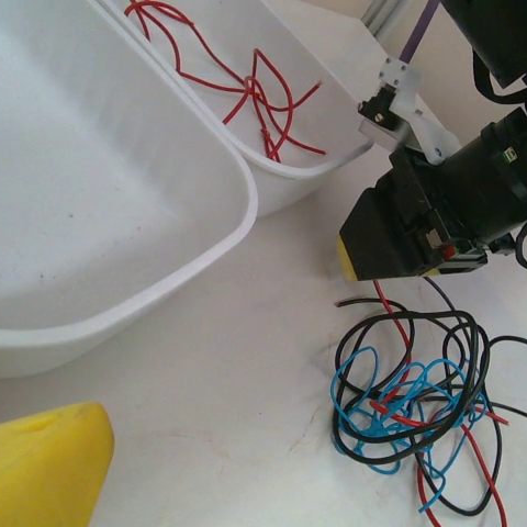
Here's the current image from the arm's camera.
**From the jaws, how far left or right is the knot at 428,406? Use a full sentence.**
The lateral offset of the knot at 428,406 from the gripper fingertips is 74 mm to the right.

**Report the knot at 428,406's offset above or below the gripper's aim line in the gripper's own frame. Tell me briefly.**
Shift 150 mm down.

